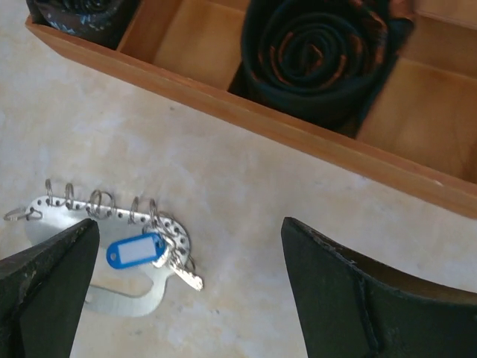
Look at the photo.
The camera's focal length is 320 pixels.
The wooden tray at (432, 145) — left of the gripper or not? no
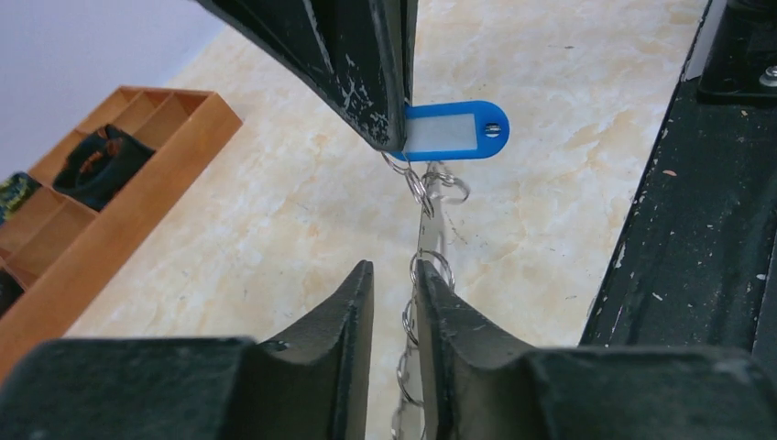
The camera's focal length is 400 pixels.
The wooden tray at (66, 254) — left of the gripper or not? yes
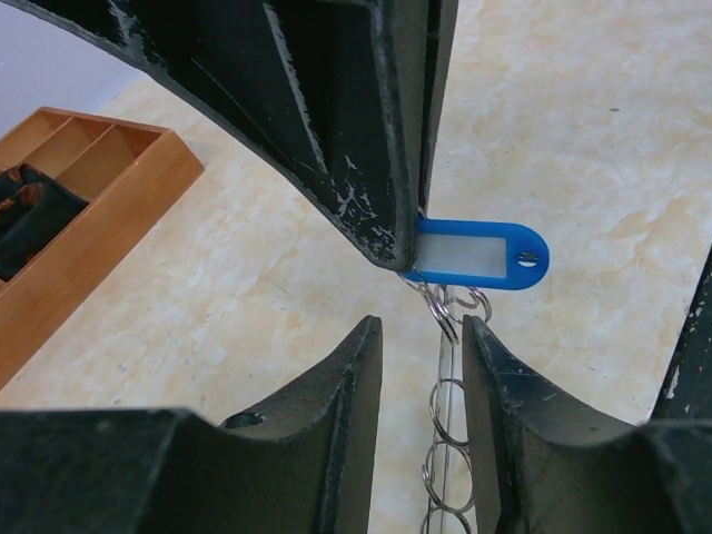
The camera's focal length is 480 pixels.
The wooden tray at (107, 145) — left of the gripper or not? yes
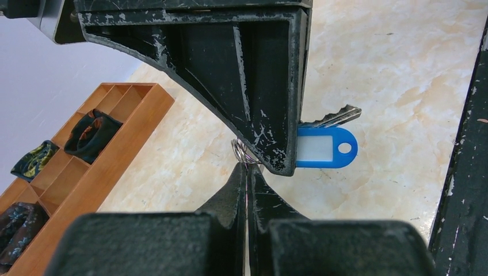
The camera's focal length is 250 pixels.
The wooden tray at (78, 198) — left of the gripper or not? yes
